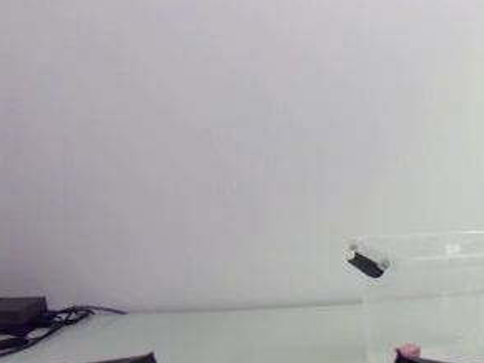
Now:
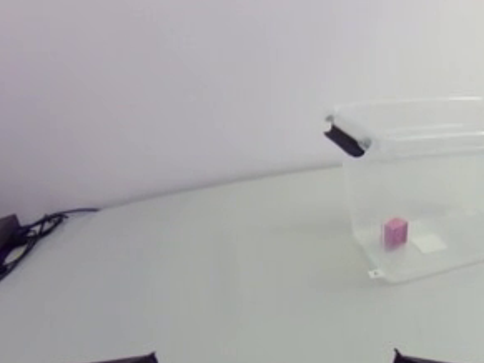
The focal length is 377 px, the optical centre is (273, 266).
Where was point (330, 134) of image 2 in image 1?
[352, 260]
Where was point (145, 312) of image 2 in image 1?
out of view
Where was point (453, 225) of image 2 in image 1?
[462, 345]
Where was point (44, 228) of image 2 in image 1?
[70, 318]
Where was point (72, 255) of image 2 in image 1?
[93, 346]
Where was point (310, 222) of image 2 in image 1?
[327, 347]
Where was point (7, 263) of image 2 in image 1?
[28, 338]
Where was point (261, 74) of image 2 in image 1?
[294, 207]
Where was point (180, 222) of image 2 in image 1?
[203, 335]
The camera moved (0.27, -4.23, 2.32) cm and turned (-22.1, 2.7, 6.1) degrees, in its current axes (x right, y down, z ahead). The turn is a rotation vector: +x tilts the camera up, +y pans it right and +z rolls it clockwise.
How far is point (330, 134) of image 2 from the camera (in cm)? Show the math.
Same point in image 1: (352, 260)
Lens distortion: too large to triangulate
Estimated depth ≈ 41.4 cm
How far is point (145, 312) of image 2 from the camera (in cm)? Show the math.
Same point in image 1: out of view, so can't triangulate
Estimated depth ≈ 44.1 cm
